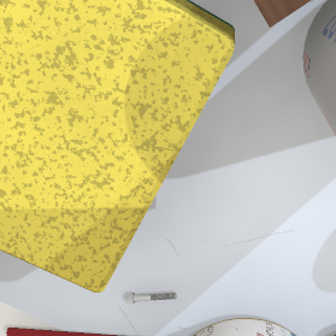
Work out whether point (311, 44) or the bolt seen at (148, 297) is the more distant one. Answer: bolt seen at (148, 297)
I want to know how far point (216, 140) is from the camera. (in cm) Number only. Answer: 20.3
camera distance: point (266, 218) less than point (271, 6)? Return a boolean. Answer: False
What's the distance to the sponge seen at (75, 107) from the camera position, in cm? Number only. Answer: 16.3
